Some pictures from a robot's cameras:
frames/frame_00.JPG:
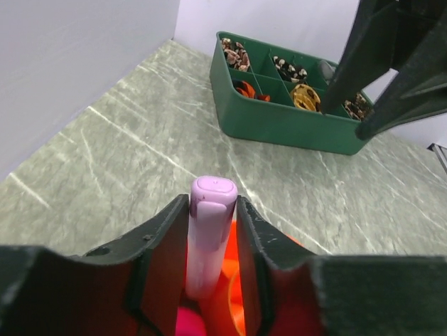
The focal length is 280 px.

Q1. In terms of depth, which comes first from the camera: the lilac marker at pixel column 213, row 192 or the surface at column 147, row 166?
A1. Pretty sure it's the lilac marker at pixel column 213, row 192.

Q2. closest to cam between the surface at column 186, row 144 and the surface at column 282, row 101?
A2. That's the surface at column 186, row 144.

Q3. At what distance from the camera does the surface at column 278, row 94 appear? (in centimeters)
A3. 51.7 cm from the camera.

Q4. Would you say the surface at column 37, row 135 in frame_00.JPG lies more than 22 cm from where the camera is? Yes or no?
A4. yes

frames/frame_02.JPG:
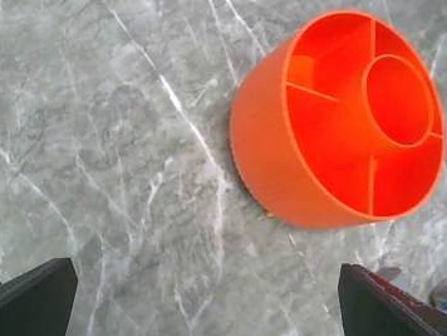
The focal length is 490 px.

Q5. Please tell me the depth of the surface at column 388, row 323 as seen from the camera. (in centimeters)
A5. Roughly 10.2 cm from the viewpoint.

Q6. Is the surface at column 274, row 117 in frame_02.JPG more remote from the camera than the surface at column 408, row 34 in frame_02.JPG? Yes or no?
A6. no

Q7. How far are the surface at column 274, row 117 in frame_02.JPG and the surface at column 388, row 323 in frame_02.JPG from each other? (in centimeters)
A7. The distance is about 22.4 cm.

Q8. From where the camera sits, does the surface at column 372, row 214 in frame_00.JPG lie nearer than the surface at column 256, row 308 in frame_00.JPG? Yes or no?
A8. no

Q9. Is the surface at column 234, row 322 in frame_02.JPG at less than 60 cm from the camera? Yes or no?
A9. yes

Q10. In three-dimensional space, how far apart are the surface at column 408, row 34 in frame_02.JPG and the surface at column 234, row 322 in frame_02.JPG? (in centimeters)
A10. That's roughly 35.4 cm.

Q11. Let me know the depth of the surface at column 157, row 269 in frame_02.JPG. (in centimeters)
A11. The camera is 34.8 cm from the surface at column 157, row 269 in frame_02.JPG.

